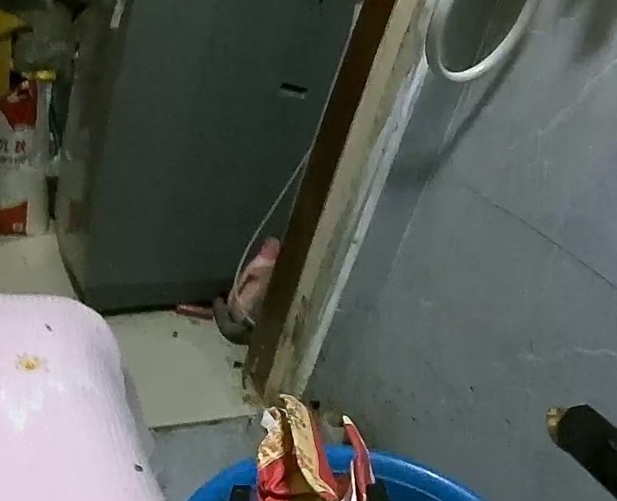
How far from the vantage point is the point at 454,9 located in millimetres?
695

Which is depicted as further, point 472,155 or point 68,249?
point 68,249

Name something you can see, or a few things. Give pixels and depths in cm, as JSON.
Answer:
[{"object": "crumpled red-and-tan snack wrapper", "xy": [308, 494], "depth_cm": 10.3}]

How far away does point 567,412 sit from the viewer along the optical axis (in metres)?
0.157

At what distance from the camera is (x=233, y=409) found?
95.1 cm

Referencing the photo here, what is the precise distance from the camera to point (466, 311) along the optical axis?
75.4 cm

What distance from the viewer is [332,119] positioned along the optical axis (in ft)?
2.778

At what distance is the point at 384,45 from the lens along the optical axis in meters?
0.746

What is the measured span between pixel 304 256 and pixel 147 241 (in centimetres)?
39.8

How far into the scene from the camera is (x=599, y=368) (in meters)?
0.551

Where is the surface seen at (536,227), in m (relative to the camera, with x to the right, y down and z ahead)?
(0.328, -0.048, 0.660)

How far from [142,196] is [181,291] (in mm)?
283

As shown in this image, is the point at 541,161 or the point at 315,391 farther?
the point at 315,391

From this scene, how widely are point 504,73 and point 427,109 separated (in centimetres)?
14.4

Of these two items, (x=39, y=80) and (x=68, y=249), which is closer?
(x=68, y=249)

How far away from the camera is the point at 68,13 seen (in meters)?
1.244

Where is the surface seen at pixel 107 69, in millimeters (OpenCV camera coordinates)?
(-402, -396, 908)

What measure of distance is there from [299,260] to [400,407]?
0.328 metres
